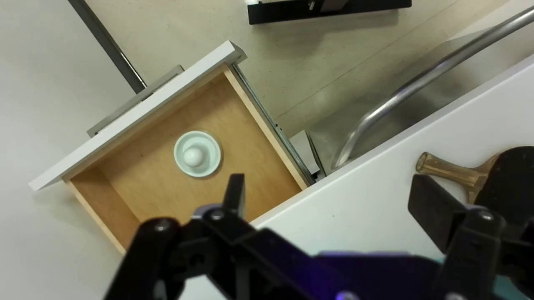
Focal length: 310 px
What width must the gripper clear to close on the white ball @ [193, 154], in centimeters? Format: JSON
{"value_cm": 4.3}
Report the point-to-point distance between the white ball @ [193, 154] and the curved metal bar @ [414, 88]. (in centimeters) Format: JSON
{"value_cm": 44.0}
Which one's further back, the curved metal bar @ [414, 88] or the white ball @ [193, 154]? Format: JSON
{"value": "white ball"}
Could you estimate how far the wooden drawer @ [127, 180] is from the camera, in centimeters? Format: JSON
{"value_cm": 68.0}
